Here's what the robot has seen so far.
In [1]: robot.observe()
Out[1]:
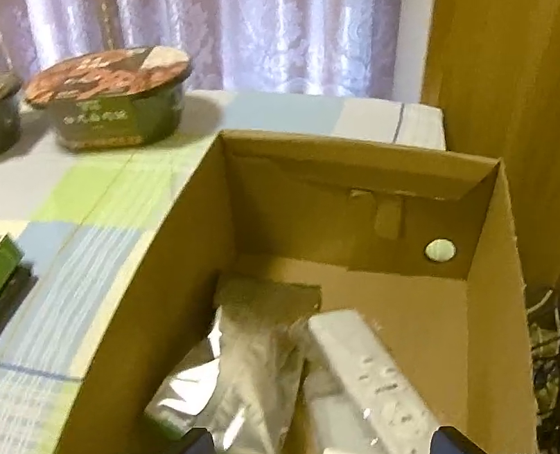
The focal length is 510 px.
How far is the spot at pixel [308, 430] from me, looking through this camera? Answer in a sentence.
Looking through the camera, the spot at pixel [308, 430] is about 32.2 cm away.
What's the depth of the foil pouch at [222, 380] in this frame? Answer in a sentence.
Measured from the camera, the foil pouch at [222, 380] is 29.3 cm away.
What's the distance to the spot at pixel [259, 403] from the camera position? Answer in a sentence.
The distance between the lens and the spot at pixel [259, 403] is 29.2 cm.
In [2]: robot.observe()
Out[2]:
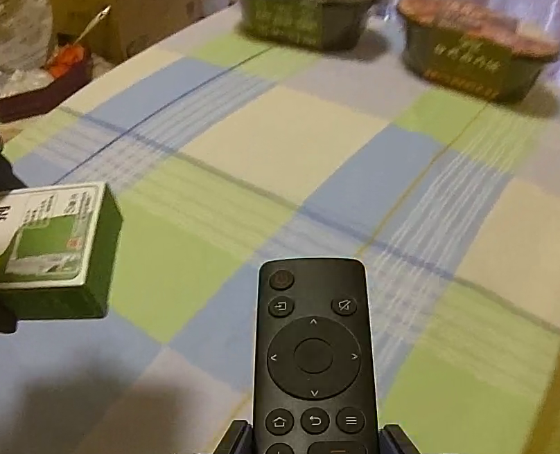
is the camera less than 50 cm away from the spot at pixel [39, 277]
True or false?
True
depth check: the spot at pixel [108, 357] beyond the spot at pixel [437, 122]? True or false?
False
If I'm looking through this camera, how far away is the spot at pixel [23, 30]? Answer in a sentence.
The estimated depth of the spot at pixel [23, 30] from the camera is 109.2 cm.
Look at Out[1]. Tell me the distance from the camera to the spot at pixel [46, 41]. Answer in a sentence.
The photo places the spot at pixel [46, 41] at a depth of 151.0 cm.
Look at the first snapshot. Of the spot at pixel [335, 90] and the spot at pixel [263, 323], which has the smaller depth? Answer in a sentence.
Weighing the spot at pixel [335, 90] against the spot at pixel [263, 323] for camera distance, the nearer is the spot at pixel [263, 323].
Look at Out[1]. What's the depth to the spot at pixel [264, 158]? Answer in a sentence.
Relative to the camera, the spot at pixel [264, 158] sits at a depth of 38.9 cm.
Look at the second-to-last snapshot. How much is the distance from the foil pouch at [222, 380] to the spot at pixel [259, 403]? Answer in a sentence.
The foil pouch at [222, 380] and the spot at pixel [259, 403] sit about 2.6 cm from each other.
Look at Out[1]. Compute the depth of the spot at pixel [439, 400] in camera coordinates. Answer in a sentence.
The spot at pixel [439, 400] has a depth from the camera of 34.6 cm.
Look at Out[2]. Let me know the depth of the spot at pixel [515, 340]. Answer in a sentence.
The z-distance from the camera to the spot at pixel [515, 340] is 34.9 cm.
